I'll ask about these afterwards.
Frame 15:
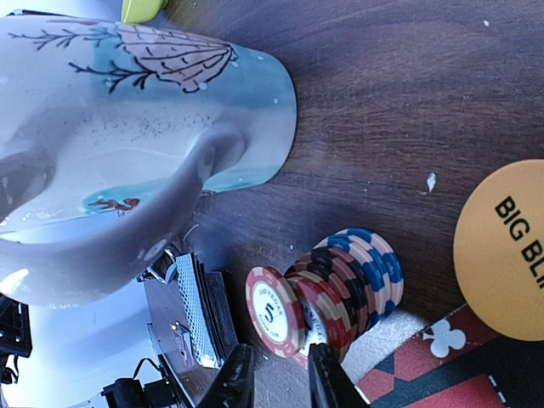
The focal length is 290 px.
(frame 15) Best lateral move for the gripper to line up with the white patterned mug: left.
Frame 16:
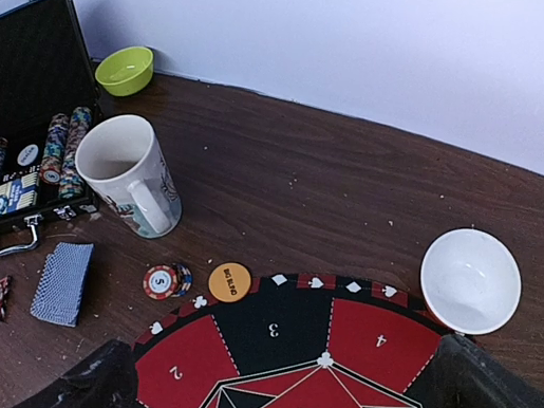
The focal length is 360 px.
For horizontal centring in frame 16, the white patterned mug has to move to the right.
